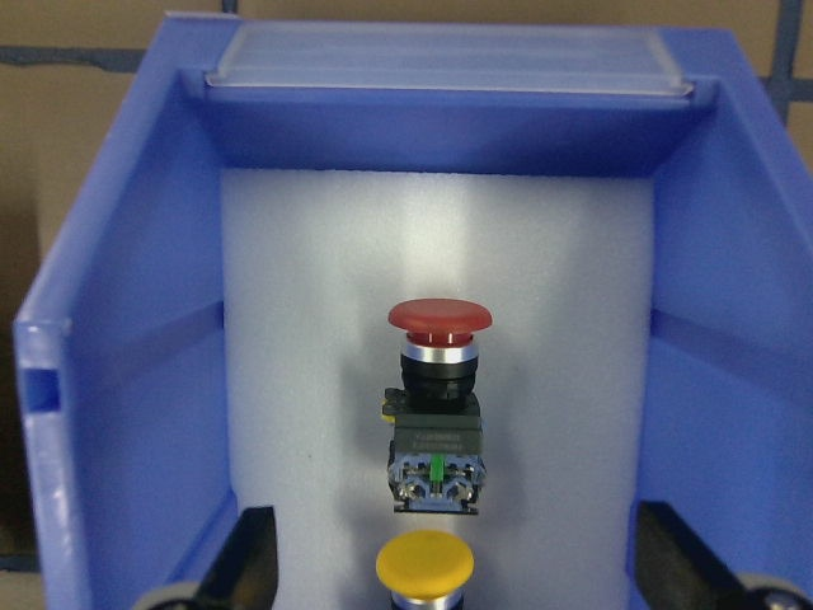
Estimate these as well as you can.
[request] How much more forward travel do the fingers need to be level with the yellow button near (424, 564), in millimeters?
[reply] 66 mm
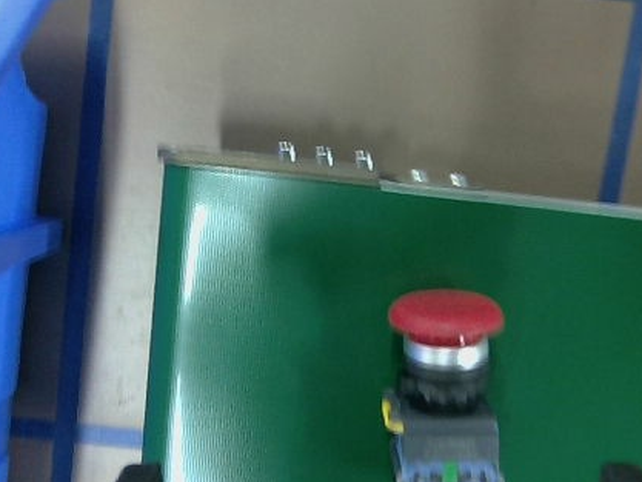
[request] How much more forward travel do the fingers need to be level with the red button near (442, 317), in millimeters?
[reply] 100 mm
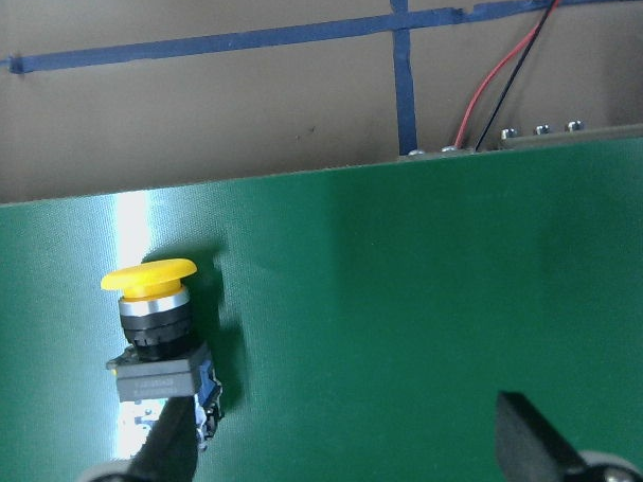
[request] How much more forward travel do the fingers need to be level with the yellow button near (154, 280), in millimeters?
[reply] 57 mm
